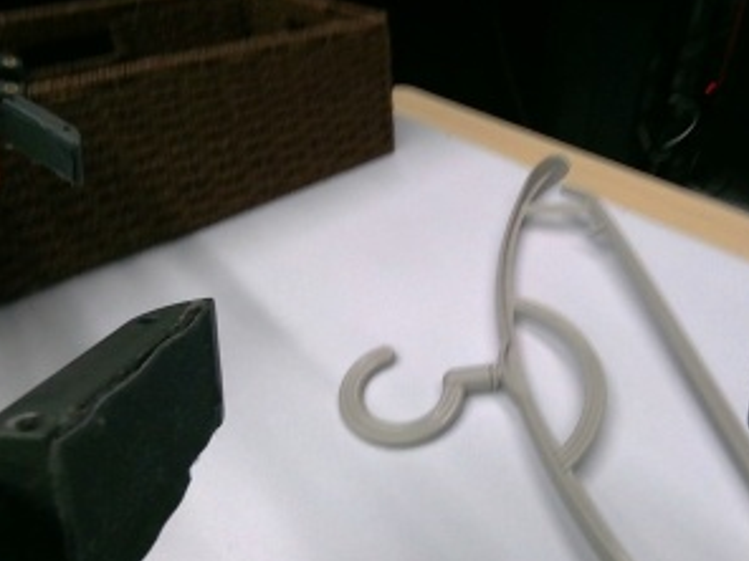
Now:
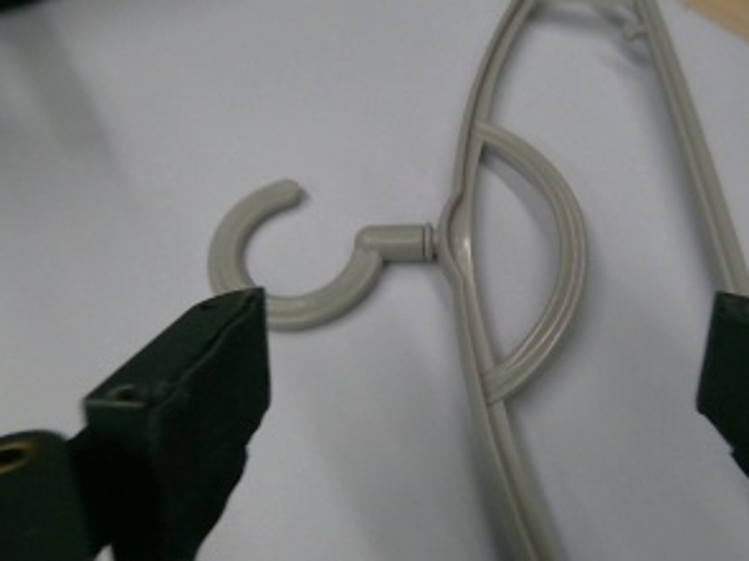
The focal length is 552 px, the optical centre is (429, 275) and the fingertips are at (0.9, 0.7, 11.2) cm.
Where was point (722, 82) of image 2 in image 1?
[662, 255]
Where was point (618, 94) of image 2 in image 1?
[593, 270]
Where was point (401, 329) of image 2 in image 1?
[486, 437]
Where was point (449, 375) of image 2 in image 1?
[527, 462]
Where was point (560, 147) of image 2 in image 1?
[565, 308]
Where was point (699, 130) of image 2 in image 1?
[654, 287]
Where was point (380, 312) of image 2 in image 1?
[467, 430]
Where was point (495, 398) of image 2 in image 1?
[566, 468]
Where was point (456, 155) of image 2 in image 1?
[497, 318]
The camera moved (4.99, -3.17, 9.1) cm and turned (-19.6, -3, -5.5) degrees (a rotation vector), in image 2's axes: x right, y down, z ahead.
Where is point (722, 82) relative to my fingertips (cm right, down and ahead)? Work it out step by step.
In image 1: (662, 255)
Lens distortion: small
Without the rotation = (662, 255) rotated by (19.6, 3, 5.5) degrees = (725, 80)
Disparity in x = 725 - 722 = 3 px, too small to triangulate
Depth by eye ≈ 25.9 cm
Right of the camera ≈ 13.9 cm
Down from the camera ≈ -9.2 cm
Offset = (right, down, depth) - fingertips = (13.9, -9.2, 25.9) - (0.9, 0.7, 11.2) = (13.0, -9.9, 14.7) cm
Would closing now pinch that exact spot? no
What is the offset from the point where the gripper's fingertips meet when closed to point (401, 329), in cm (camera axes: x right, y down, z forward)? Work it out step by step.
In image 1: (486, 437)
Lens distortion: small
Without the rotation = (486, 437) rotated by (19.6, 3, 5.5) degrees = (506, 250)
Disparity in x = 506 - 401 = 105 px
Pixels from centre = 506 - 429 = 77 px
Depth = (focal length × move right - pixels from centre × move ahead) / disparity = (552 × 4.99 - 77 × 9.1) / 105 = (2754.48 - 700.7) / 105 = 2053.78 / 105 = 19.6 cm
Right of the camera = (x - centre x) × depth / focal length = (401 - 429) × 19.6 / 552 = -1.0 cm
Down from the camera = (y - centre y) × depth / focal length = (329 - 275) × 19.6 / 552 = 1.9 cm
Offset = (right, down, depth) - fingertips = (-1.0, 1.9, 19.6) - (0.9, 0.7, 11.2) = (-1.9, 1.2, 8.4) cm
Would closing now pinch that exact spot? no
